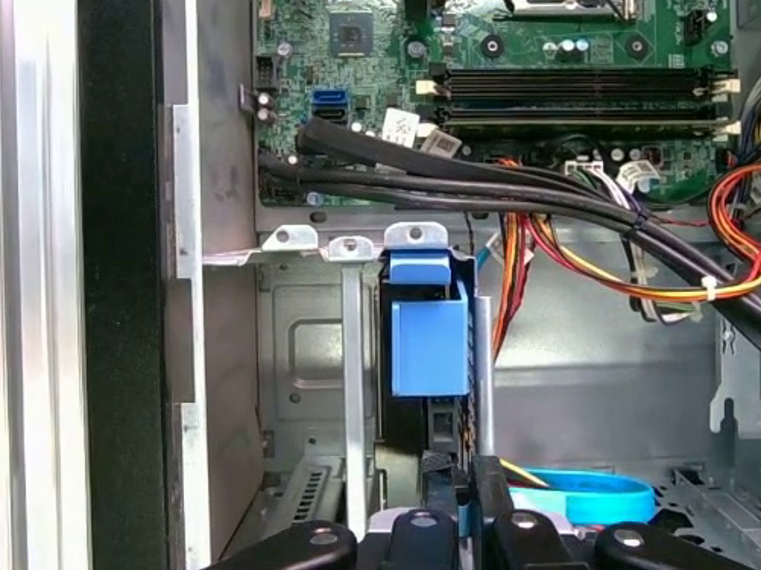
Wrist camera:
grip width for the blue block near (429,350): 0.8 inches
